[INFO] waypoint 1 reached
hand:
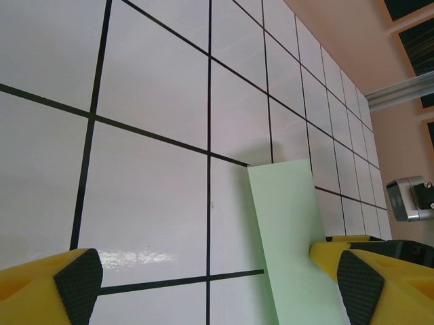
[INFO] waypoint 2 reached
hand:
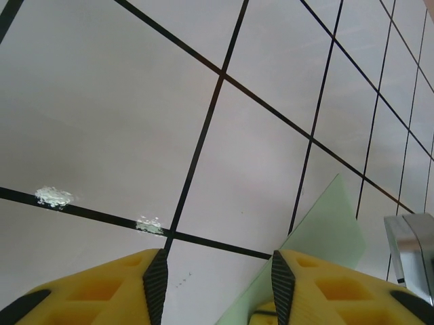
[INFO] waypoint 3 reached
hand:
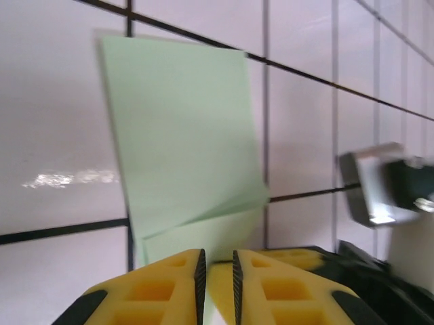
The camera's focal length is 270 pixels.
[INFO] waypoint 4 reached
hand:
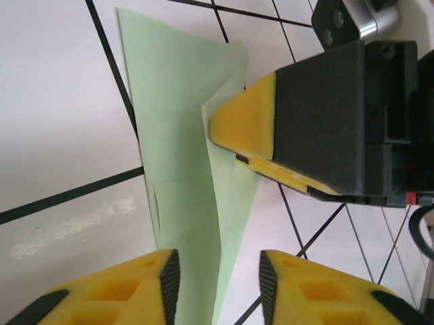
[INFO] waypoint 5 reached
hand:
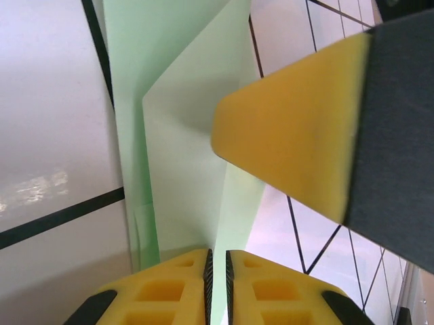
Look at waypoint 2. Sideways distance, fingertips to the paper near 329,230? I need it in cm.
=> Right by 10 centimetres.
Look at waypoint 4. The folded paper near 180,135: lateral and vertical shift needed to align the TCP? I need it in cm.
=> Left by 2 centimetres, then up by 2 centimetres.
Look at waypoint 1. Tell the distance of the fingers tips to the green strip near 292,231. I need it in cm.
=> 17 centimetres.
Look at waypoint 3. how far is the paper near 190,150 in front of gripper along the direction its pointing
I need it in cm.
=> 7 centimetres.
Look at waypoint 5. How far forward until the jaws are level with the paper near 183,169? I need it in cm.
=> 3 centimetres.
